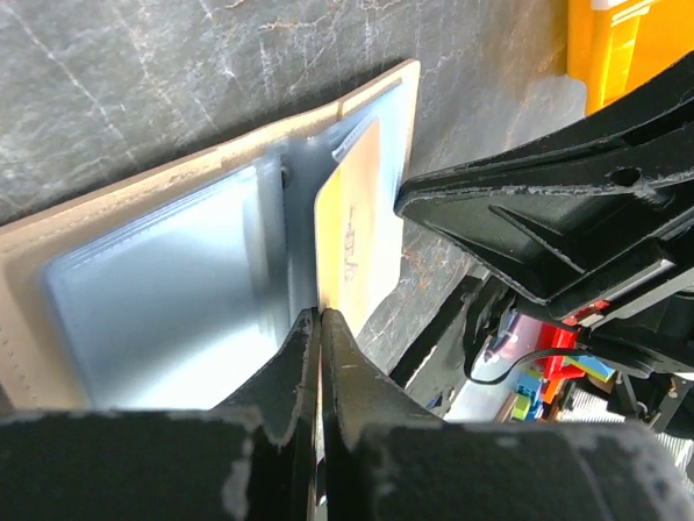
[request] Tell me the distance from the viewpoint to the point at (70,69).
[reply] It's 8.6 cm away.
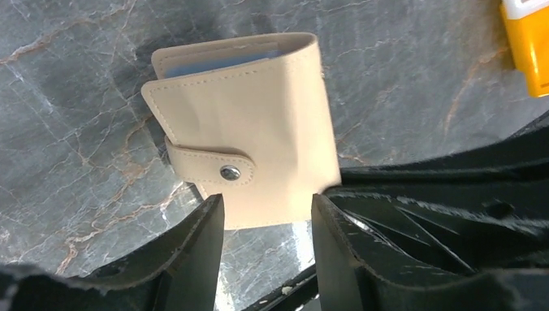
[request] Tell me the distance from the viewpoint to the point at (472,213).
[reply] It's 14.9 cm away.
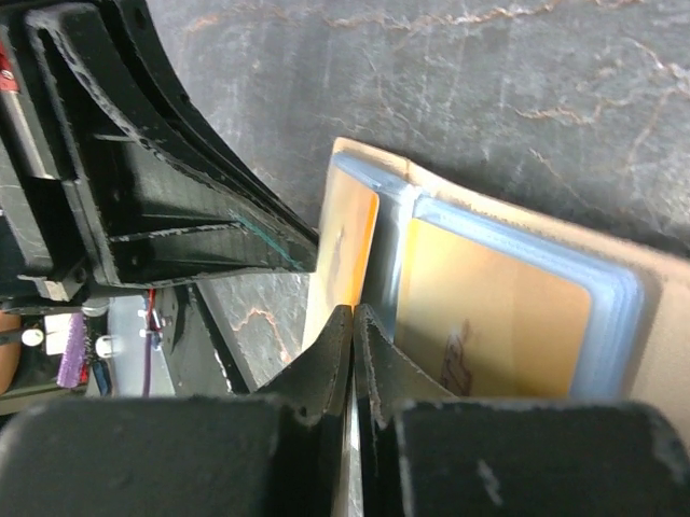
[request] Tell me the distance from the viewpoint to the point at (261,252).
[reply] It's 19.3 cm away.
